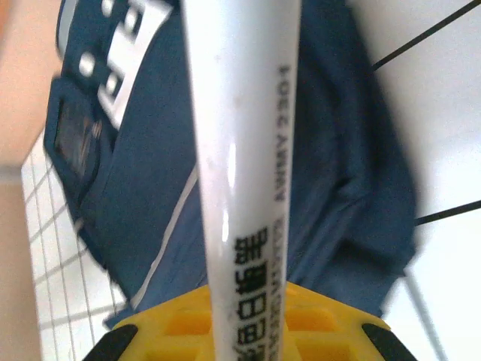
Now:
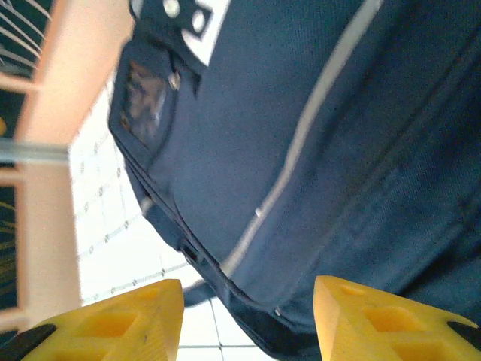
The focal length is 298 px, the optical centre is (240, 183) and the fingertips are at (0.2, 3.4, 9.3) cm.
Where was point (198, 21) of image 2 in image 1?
[111, 83]
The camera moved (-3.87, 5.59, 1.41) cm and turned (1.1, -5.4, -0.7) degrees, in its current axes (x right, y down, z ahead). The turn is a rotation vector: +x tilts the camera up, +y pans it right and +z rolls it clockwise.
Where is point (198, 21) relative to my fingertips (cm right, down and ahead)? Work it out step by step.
Match in image 1: (111, 83)
Lens distortion: small
With the camera's turn undone = (111, 83) rotated by (-1.1, 5.4, 0.7) degrees = (145, 91)
Shift in y = 91 - 21 = 70 px
Pixels from centre = 91 - 183 = -92 px
Depth = (focal length · move down - pixels from centre · move ahead) / shift = (298 · 5.59 - (-92) · 1.41) / 70 = (1665.82 - (-129.72)) / 70 = 1795.54 / 70 = 25.7 cm
Right of the camera ≈ -3.7 cm
Down from the camera ≈ -14.1 cm
Offset = (right, down, depth) - fingertips = (-3.7, -14.1, 25.7) - (0.2, 3.4, 9.3) = (-3.9, -17.5, 16.4) cm
Would the fingertips close on that exact spot? no
